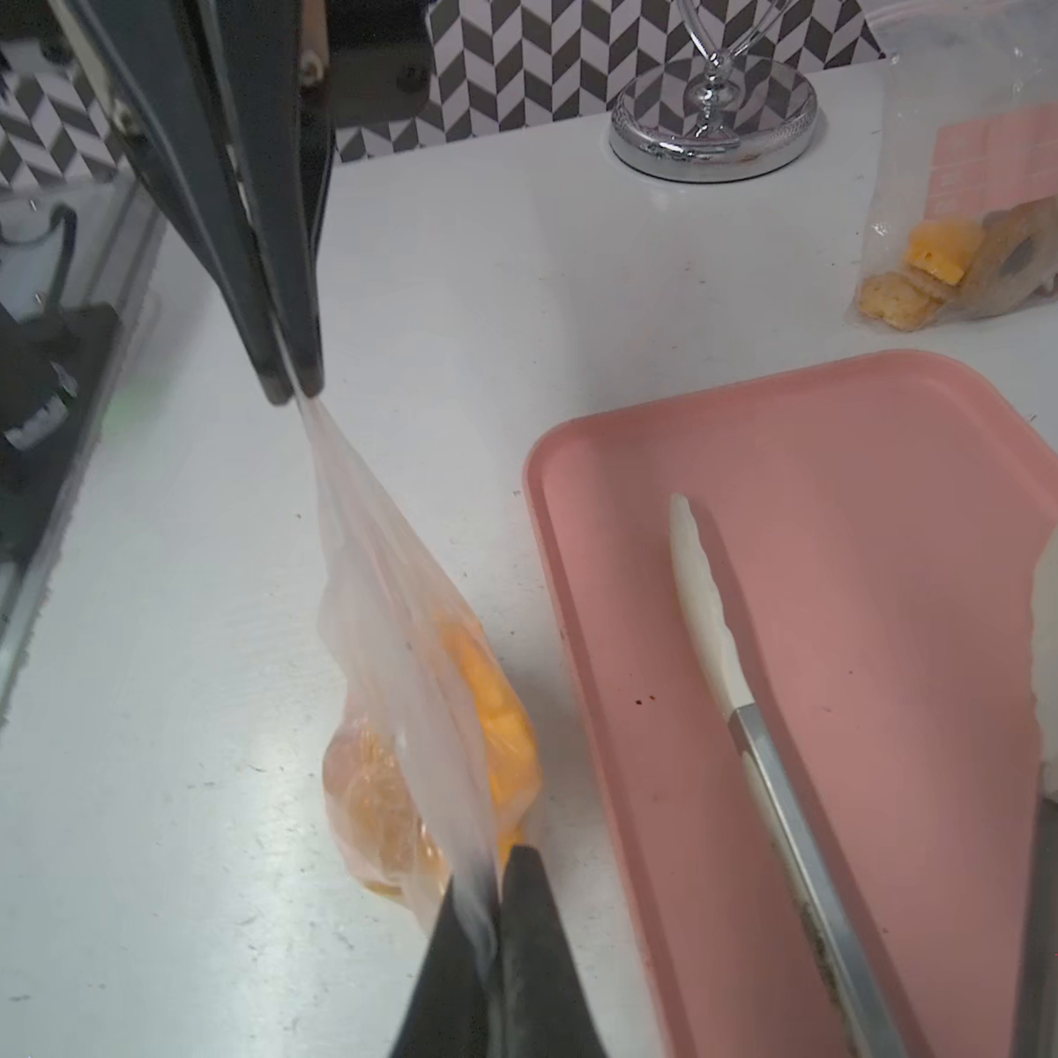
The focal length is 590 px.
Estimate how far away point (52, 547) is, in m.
0.291
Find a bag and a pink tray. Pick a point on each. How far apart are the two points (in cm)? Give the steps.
Bag: pixel (1025, 85), depth ≈ 27.1 cm
Pink tray: pixel (878, 490), depth ≈ 28.0 cm
Offset in the image plane ≈ 18.3 cm
Depth offset = 28.0 − 27.1 = 0.9 cm
Distance = √(offset in the image plane² + depth offset²) = √(18.3² + 0.9²) = 18.3 cm
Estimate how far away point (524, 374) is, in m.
0.369
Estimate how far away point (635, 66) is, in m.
0.519
